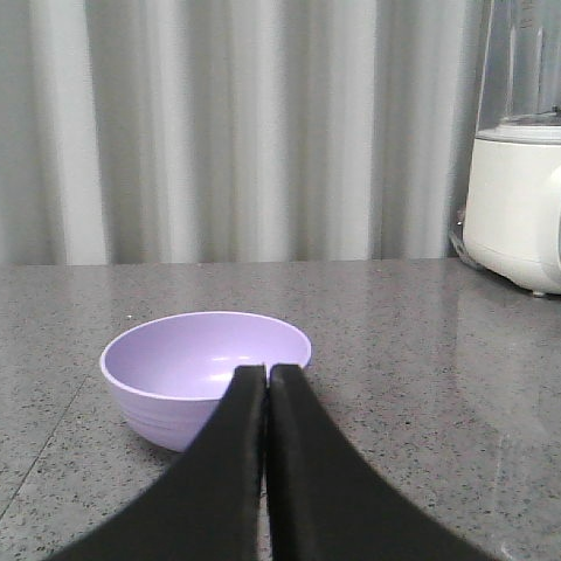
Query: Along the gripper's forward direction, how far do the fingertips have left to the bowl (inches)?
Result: 10.1 inches.
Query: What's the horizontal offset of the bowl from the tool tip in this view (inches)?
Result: Left 2.7 inches.
